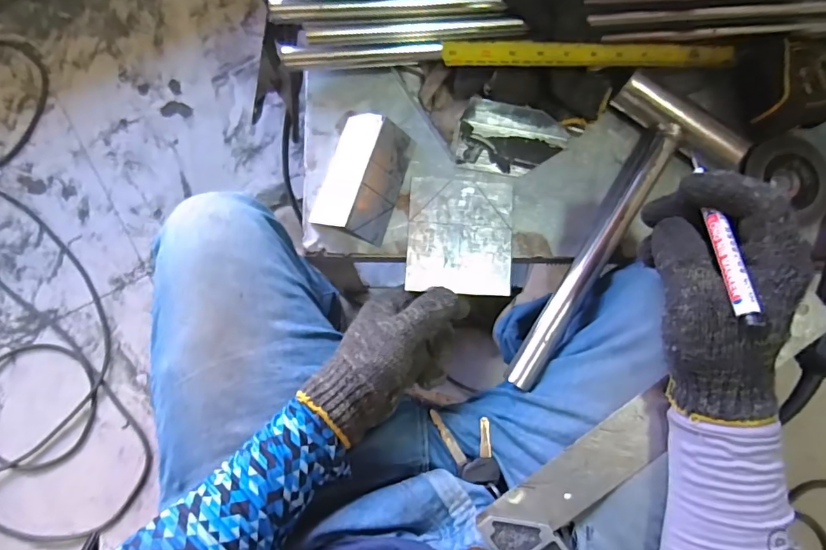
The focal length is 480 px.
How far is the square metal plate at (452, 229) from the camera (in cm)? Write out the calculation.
Edge pixels: (461, 179), (461, 294)
Real size ≈ 10.2 cm
Size in pixels = 294 - 179 = 115 px
Depth = focal length * real size / size in pixels = 480 * 10.2 / 115 = 42.6 cm
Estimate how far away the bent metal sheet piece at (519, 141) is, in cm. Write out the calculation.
Edge pixels: (458, 126), (565, 146)
Real size ≈ 9.9 cm
Size in pixels = sqrt((565 - 458)^2 + (146 - 126)^2) = 109 px
Depth = focal length * real size / size in pixels = 480 * 9.9 / 109 = 43.6 cm
